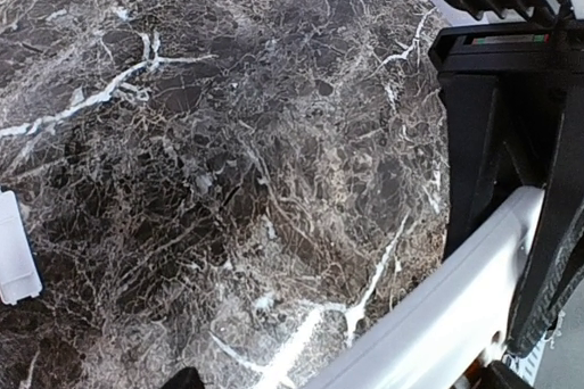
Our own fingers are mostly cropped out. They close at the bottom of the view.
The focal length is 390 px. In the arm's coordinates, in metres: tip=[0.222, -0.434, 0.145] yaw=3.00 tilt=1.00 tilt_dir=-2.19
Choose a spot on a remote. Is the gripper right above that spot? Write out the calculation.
Remote: pixel (435, 328)
Spot straight below the gripper: (343, 388)
Offset right in the picture ≈ 0.003 m
Offset up in the picture ≈ 0.014 m
Picture right, in the arm's axes = (cos(yaw), sin(yaw)) = (cos(3.00), sin(3.00)) = (-0.990, 0.141)
Picture up, in the arm's axes = (-sin(yaw), cos(yaw)) = (-0.141, -0.990)
Move = offset right × picture right + offset up × picture up = 0.003 × (-0.990, 0.141) + 0.014 × (-0.141, -0.990) = (-0.005, -0.013) m
Target = tip + move = (0.222, -0.434) + (-0.005, -0.013) = (0.217, -0.447) m
Length of the move = √((-0.005)² + (-0.013)²) = 0.014 m
Lined up (within 0.02 m)? 0.014 < 0.02, so yes
